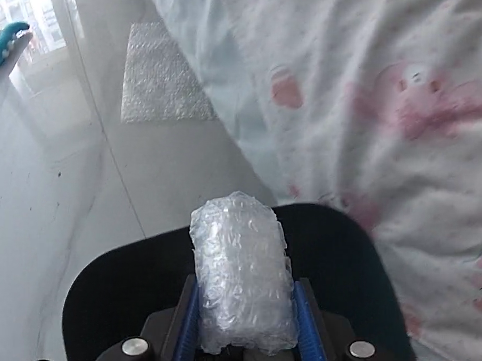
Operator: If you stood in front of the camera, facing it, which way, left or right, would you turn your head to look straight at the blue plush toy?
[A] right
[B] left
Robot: [A] right
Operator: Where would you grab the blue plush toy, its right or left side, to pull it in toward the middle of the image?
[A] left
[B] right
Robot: [B] right
